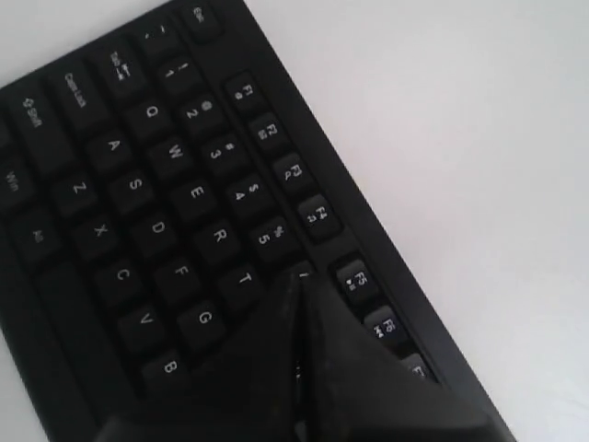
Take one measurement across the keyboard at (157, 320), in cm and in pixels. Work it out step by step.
Actual size ≈ 14.3 cm
Endpoints: (32, 399), (361, 194)
Size in the image = √((361 - 32)² + (399 - 194)²) = 388 px
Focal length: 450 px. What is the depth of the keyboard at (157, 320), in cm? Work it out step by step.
Distance = focal length × actual size / size in the image = 450 × 14.3 / 388 = 16.6 cm
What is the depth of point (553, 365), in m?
0.18
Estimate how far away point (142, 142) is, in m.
0.18
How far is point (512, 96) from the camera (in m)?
0.20
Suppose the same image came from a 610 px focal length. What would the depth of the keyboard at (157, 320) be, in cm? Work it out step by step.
Distance = focal length × actual size / size in the image = 610 × 14.3 / 388 = 22.5 cm
